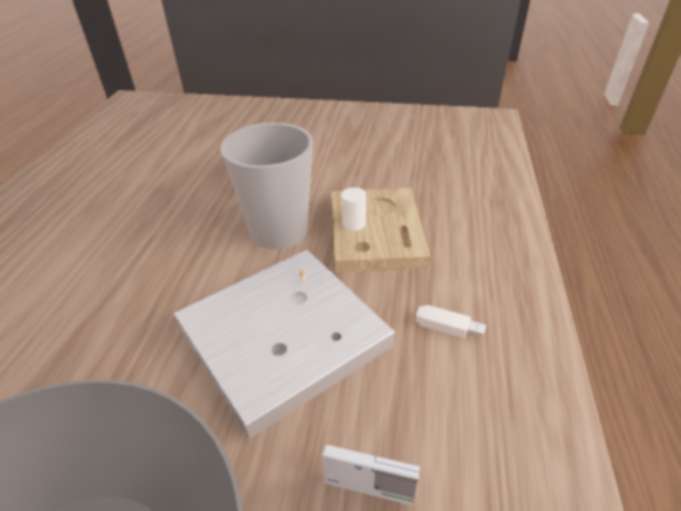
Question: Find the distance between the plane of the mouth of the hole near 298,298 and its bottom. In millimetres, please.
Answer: 5

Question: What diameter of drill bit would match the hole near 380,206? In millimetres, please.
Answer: 31

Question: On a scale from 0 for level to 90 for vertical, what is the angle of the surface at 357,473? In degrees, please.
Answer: 90

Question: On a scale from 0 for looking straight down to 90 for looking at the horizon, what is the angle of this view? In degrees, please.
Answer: 49

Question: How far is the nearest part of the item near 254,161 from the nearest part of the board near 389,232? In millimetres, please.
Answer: 24

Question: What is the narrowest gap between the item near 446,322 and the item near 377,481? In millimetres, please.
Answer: 123

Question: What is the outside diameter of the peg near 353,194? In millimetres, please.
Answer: 21

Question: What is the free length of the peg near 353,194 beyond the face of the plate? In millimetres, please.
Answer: 32

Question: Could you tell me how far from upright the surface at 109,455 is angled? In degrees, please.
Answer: 36

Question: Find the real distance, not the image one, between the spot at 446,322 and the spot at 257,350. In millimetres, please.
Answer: 140

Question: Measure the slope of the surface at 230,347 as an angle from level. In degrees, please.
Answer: 0

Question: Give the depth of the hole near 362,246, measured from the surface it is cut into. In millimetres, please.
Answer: 7

